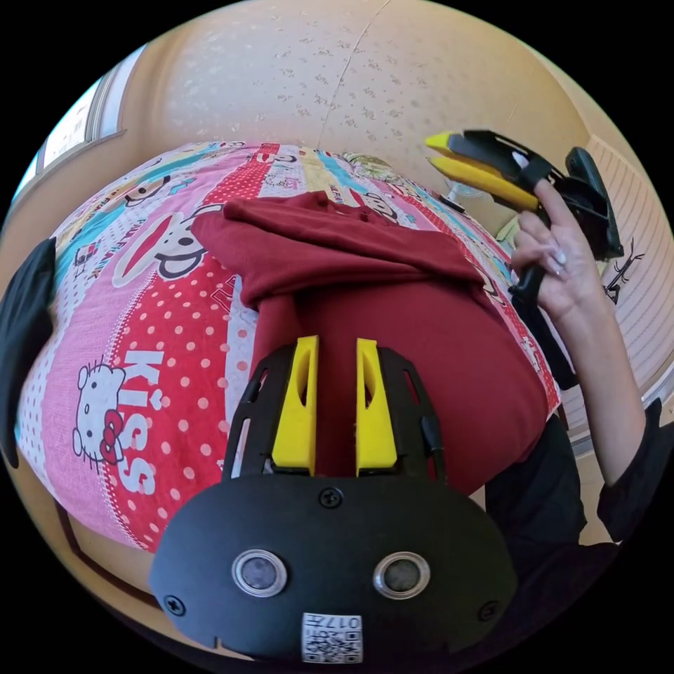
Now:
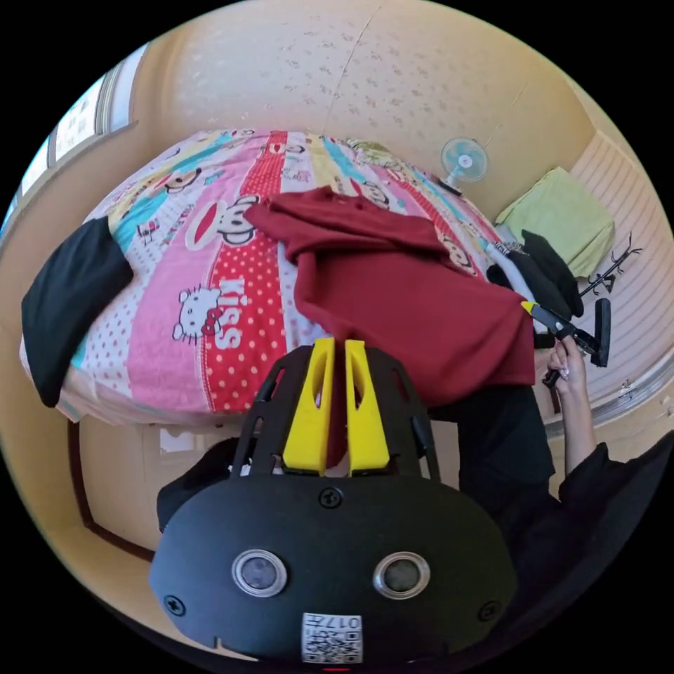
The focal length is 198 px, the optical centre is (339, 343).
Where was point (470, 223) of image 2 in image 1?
[481, 242]
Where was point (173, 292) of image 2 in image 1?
[75, 363]
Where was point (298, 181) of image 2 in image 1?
[283, 188]
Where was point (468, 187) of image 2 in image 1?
[470, 203]
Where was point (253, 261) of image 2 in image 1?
[189, 308]
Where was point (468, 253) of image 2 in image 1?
[491, 277]
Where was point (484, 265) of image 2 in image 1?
[506, 290]
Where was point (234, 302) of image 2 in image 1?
[141, 400]
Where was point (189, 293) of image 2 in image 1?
[91, 371]
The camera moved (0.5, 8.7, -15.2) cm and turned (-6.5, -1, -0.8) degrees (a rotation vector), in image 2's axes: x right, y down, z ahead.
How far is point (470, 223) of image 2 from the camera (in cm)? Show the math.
Match in image 1: (481, 242)
Lens distortion: too large to triangulate
Depth by eye ≈ 87.6 cm
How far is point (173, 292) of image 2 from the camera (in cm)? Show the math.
Match in image 1: (75, 363)
Lens distortion: too large to triangulate
Depth by eye ≈ 23.7 cm
